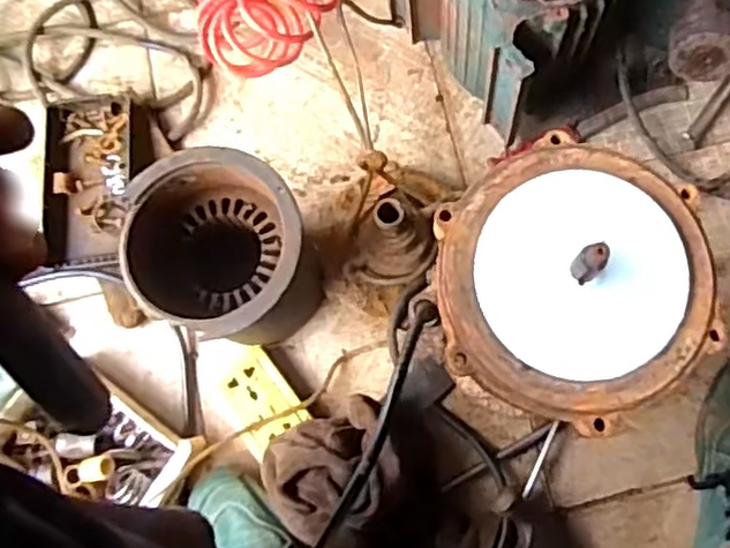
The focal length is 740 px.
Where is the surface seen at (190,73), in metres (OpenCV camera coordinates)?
(-0.190, -0.228, 0.821)

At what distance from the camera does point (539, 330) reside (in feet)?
1.28

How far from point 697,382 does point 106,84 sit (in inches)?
27.00

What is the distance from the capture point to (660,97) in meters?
0.74

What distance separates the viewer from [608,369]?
0.38 metres

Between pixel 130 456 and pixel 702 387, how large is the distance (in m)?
0.53

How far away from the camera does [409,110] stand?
78.3cm

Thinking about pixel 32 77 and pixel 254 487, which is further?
pixel 32 77

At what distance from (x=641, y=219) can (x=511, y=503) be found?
341 millimetres

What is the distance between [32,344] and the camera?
0.26m

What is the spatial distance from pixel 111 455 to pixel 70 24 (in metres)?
0.47

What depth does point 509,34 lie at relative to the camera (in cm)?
58.0

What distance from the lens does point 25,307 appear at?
0.26 meters

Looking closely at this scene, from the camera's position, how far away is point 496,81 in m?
0.65

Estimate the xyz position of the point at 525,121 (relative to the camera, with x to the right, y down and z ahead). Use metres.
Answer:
(0.173, -0.165, 0.762)

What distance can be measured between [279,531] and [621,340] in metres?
0.38

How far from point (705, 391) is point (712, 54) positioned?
31.8cm

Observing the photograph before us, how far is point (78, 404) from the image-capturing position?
0.28 m

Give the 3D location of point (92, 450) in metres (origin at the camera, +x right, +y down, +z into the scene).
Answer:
(-0.239, 0.152, 0.712)
